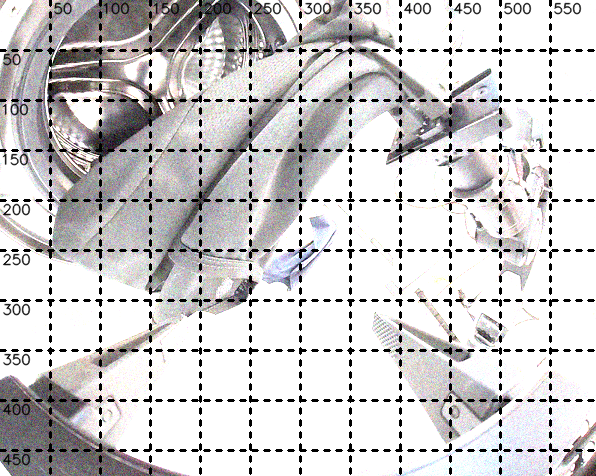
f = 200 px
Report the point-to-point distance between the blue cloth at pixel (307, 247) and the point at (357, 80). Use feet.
approximately 2.1 feet

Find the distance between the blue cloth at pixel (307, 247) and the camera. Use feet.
approximately 2.3 feet

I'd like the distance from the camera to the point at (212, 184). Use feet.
approximately 0.3 feet

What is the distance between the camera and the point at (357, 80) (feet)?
approximately 0.3 feet

